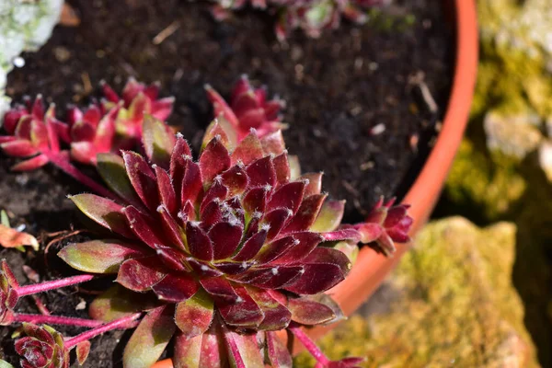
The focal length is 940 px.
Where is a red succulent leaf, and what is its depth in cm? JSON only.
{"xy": [100, 255], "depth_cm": 25.5}
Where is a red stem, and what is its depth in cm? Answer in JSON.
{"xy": [57, 320], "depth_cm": 25.5}
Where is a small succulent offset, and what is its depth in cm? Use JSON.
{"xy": [247, 109], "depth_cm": 31.2}
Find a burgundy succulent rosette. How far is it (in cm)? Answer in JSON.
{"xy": [217, 244], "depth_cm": 24.9}
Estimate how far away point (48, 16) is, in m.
0.313
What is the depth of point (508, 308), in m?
0.357
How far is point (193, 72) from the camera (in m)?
0.345
